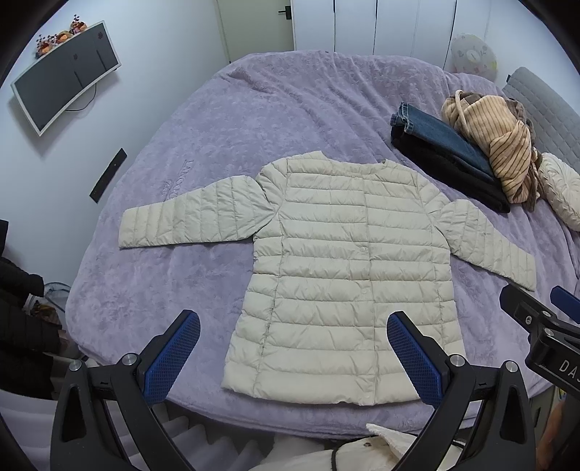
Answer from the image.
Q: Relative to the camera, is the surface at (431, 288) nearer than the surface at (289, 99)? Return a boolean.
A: true
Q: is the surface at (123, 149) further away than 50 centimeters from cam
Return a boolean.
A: true
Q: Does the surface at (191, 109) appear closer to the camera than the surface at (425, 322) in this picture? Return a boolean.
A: false
